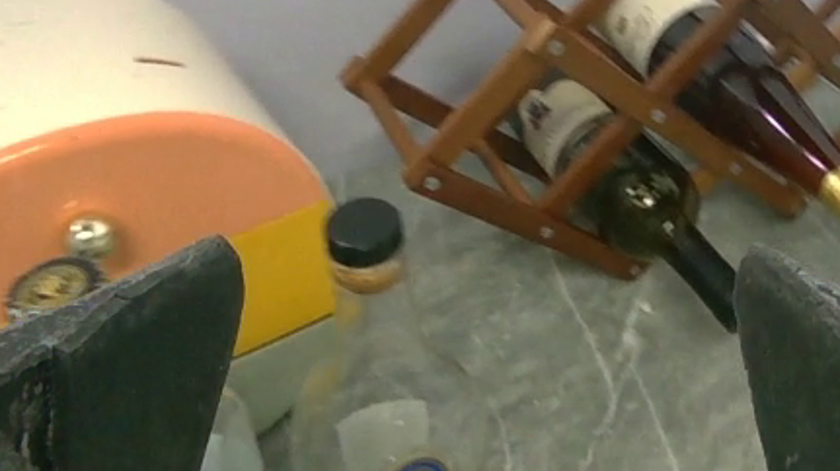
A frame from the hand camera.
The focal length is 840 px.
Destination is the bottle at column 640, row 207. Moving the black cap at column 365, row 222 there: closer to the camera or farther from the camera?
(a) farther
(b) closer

a

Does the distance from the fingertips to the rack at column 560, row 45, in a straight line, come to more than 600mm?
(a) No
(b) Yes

a

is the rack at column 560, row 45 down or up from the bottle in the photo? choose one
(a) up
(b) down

a

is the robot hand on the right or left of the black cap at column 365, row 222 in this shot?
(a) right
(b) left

a

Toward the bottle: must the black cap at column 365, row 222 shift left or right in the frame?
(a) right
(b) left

a

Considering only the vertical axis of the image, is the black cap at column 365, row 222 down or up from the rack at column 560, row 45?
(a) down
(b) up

a

